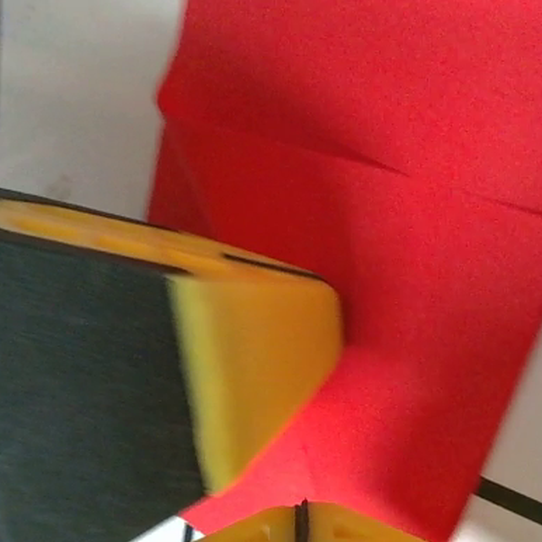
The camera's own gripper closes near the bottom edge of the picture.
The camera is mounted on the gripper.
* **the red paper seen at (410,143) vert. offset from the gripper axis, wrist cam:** 2.3 inches up.
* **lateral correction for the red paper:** Right.
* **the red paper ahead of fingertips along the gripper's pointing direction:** 1.4 inches.
